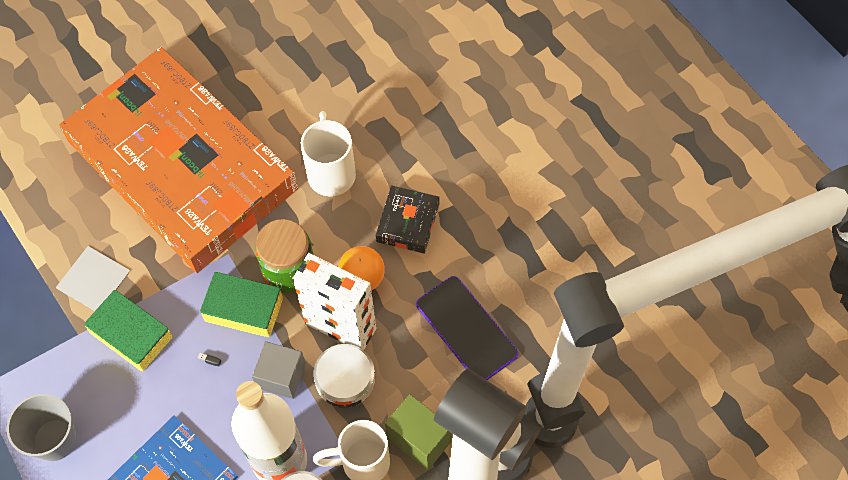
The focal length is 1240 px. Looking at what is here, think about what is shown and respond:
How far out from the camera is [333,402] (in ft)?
5.669

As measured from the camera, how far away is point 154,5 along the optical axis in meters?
2.037

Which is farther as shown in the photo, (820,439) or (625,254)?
(625,254)

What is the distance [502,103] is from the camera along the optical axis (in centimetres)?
195.0

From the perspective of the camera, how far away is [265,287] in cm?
178.2

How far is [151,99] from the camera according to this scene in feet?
6.226

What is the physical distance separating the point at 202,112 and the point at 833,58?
1689 millimetres

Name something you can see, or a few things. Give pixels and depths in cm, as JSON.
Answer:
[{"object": "bottle", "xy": [267, 433], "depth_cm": 151.1}]

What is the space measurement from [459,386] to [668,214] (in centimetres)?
66.2

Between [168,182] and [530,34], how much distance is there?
2.049 feet

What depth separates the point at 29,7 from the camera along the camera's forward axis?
2.039 metres

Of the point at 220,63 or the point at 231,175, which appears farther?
the point at 220,63

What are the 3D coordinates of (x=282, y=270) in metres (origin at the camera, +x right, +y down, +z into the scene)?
(-0.199, 0.043, 1.748)

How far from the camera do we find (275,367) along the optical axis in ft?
5.625

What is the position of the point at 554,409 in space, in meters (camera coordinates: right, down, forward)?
(0.168, 0.218, 1.602)

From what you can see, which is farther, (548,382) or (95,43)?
(95,43)

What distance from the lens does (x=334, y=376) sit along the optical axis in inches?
68.05

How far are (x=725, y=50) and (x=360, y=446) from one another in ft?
5.393
